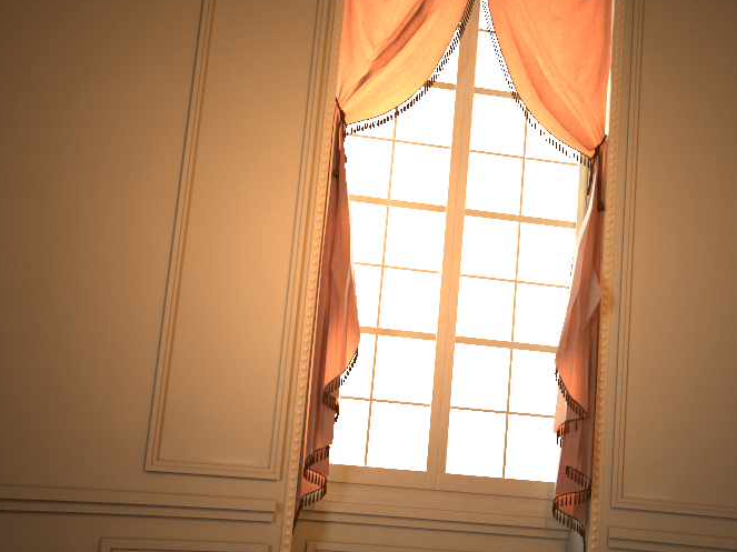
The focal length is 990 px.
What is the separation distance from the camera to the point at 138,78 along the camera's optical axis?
4.10 meters

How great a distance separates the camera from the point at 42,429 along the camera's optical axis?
3.75 meters

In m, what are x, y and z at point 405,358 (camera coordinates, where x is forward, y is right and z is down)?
(4.61, 0.17, 0.38)

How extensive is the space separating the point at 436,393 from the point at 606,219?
1133mm

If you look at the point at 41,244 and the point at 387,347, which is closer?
the point at 41,244

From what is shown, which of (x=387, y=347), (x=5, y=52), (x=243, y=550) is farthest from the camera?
(x=387, y=347)

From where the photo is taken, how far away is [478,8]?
4.92 meters

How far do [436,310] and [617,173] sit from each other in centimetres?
106

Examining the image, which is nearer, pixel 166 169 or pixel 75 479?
pixel 75 479

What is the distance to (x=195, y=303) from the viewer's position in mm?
4120

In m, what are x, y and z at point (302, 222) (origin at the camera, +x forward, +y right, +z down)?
(4.34, -0.29, -0.23)

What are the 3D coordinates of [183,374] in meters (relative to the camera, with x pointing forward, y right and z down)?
(4.06, -0.76, 0.41)

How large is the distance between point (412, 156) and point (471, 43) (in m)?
0.66

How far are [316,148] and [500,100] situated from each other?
104 cm

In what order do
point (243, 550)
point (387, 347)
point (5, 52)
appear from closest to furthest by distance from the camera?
point (5, 52) < point (243, 550) < point (387, 347)

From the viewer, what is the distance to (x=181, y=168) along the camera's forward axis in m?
4.16

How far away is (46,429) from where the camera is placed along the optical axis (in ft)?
12.3

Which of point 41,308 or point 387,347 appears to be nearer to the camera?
point 41,308

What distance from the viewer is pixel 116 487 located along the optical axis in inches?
153

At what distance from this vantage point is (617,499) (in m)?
4.32

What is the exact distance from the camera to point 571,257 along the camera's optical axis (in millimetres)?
4799

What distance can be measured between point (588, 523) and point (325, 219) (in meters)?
1.79

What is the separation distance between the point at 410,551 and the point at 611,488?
94 cm
